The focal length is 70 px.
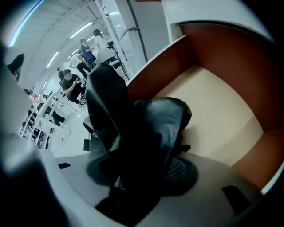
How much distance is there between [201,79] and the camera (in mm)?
137

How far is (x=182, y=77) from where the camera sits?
0.171m

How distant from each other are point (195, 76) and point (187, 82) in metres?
0.036

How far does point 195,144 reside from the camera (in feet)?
0.352

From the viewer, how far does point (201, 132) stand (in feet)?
0.357

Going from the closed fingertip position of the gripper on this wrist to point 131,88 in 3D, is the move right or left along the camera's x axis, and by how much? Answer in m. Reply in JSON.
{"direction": "left", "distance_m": 0.025}

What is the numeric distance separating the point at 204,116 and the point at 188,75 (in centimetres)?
13.0

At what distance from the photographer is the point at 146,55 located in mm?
286

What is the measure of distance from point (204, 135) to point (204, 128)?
15 millimetres

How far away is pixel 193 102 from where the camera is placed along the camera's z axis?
138mm

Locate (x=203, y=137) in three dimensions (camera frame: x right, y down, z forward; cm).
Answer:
(12.2, 4.9, 10.4)

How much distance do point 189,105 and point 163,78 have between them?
10.6 cm

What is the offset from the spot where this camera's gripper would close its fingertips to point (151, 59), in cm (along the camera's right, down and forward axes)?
(2.8, -18.4, 2.8)

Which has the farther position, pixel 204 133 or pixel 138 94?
pixel 138 94

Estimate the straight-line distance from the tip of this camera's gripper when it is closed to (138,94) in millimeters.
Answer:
146

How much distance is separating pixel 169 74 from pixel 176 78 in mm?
27

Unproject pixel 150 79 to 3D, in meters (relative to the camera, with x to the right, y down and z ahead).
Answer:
(0.021, -0.093, 0.173)

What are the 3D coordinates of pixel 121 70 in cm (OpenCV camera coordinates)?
(-52.2, -103.4, 141.8)

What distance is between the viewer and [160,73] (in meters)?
0.166

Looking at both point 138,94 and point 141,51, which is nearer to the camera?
point 138,94

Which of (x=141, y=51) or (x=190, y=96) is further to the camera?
(x=141, y=51)

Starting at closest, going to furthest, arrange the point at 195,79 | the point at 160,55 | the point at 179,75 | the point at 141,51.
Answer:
the point at 160,55 → the point at 195,79 → the point at 179,75 → the point at 141,51

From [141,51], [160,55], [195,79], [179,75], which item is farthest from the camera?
[141,51]

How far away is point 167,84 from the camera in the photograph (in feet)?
0.654

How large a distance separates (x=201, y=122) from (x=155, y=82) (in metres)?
0.156

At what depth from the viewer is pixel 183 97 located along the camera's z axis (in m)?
0.156
